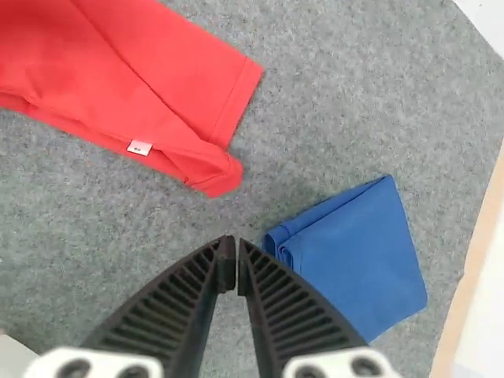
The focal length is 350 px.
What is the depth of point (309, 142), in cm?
36.1
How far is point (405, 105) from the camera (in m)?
0.419
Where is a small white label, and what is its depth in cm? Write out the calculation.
Position in the image: (139, 146)
Opposite edges: (129, 144), (150, 150)
Size in pixels = √((150 - 129)² + (150 - 144)²) = 22 px
Physical size ≈ 1.6 cm
Distance = focal length × physical size / size in pixels = 350 × 1.6 / 22 = 25.5 cm
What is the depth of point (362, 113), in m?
0.391
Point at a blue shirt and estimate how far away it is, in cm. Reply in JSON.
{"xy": [354, 260], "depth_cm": 36.5}
